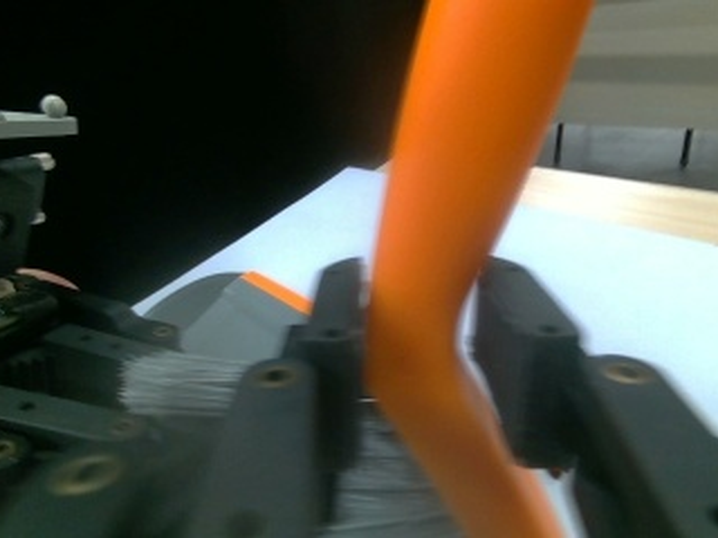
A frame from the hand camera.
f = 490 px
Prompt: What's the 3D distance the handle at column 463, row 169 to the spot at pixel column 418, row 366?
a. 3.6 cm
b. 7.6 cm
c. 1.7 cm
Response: a. 3.6 cm

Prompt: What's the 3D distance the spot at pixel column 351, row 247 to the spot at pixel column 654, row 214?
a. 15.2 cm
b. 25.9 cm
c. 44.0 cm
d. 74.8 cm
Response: b. 25.9 cm

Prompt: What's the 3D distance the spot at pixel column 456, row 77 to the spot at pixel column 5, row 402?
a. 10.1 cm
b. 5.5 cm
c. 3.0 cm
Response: a. 10.1 cm

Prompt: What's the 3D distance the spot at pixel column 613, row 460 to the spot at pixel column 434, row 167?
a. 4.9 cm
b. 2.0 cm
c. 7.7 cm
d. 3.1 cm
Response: a. 4.9 cm

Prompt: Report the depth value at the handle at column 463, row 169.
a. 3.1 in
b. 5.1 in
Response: a. 3.1 in

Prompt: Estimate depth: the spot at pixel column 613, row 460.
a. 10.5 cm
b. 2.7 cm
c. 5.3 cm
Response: c. 5.3 cm

